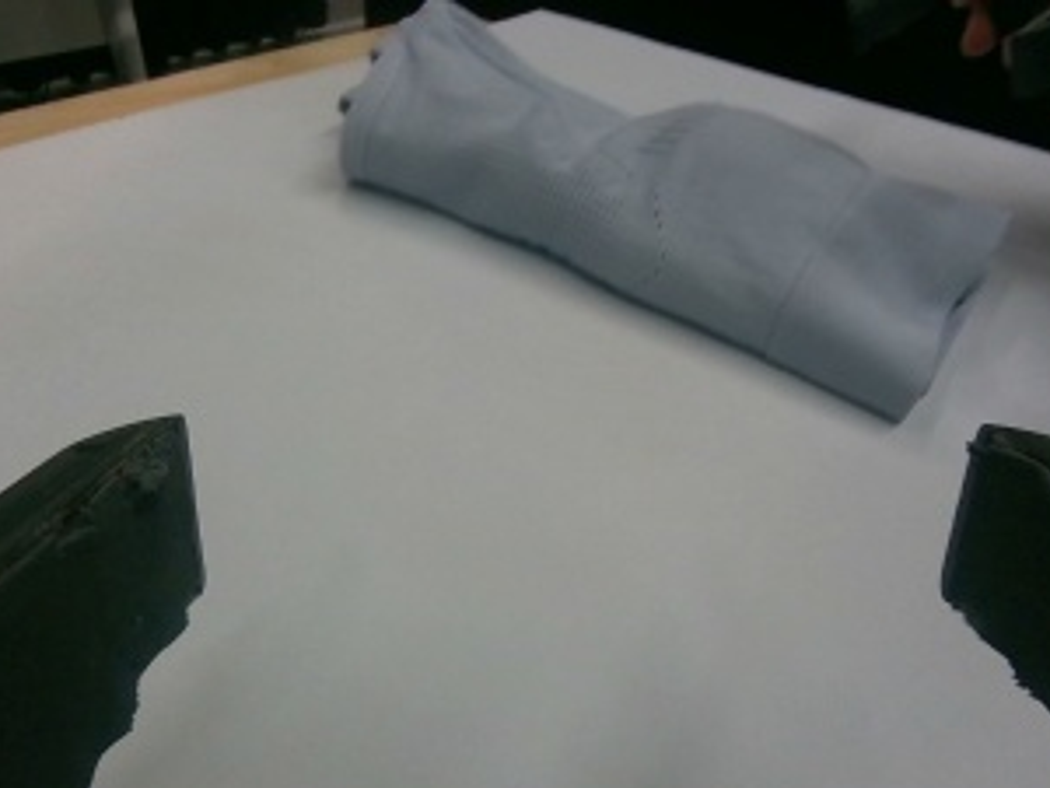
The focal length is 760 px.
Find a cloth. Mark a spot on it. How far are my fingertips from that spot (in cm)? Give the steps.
Where the fingertips would meet: pixel (565, 471), depth ≈ 11.4 cm
Cloth: pixel (719, 215), depth ≈ 29.1 cm
Ahead = object depth - fingertip depth = 29.1 - 11.4 = 17.7 cm
Right of the fingertips ≈ 7.4 cm
Down from the fingertips ≈ -8.6 cm
Straight-line distance = √(ahead² + right² + down²) = √(17.7² + 7.4² + (-8.6)²) = 21.0 cm
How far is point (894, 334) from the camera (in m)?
0.267
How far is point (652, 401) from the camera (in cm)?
27.0
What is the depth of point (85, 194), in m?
0.348
